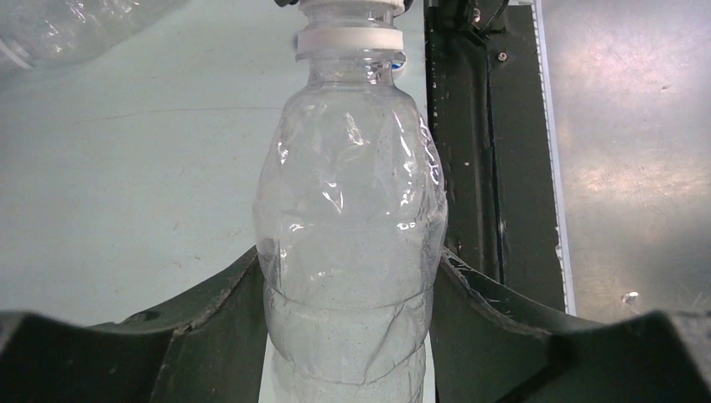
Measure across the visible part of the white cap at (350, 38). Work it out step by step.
Physical span ≈ 2.8 cm
Endpoints: (297, 40), (402, 38)
Span in pixels = √((402 − 297)² + (40 − 38)²) = 105 px
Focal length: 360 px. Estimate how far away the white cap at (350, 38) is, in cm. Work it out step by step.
Distance = focal length × physical span ÷ span in pixels = 360 × 2.8 ÷ 105 = 9.6 cm
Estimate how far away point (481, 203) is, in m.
0.354
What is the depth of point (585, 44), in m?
0.403
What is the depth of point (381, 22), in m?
0.096
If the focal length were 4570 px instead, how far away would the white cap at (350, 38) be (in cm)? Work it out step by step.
Distance = focal length × physical span ÷ span in pixels = 4570 × 2.8 ÷ 105 = 121.9 cm
